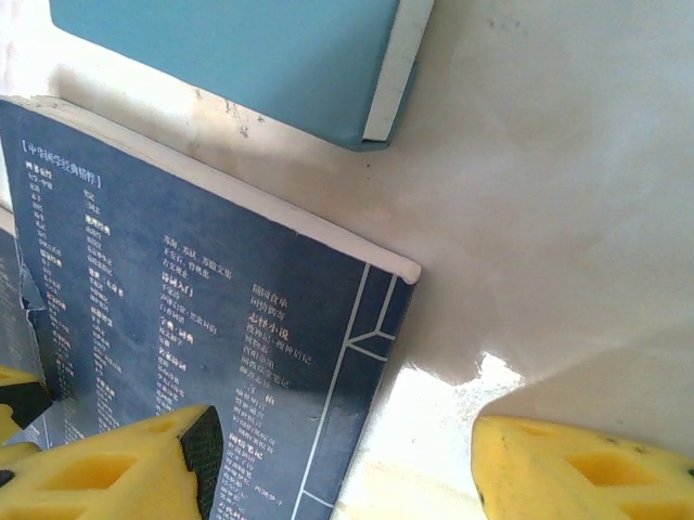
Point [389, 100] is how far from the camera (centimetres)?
7.0 cm

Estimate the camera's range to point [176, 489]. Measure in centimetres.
7.2 cm

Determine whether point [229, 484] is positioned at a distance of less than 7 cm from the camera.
no

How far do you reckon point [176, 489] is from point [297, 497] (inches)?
1.9 in

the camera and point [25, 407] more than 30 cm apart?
no

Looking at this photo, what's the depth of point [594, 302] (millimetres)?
69 mm

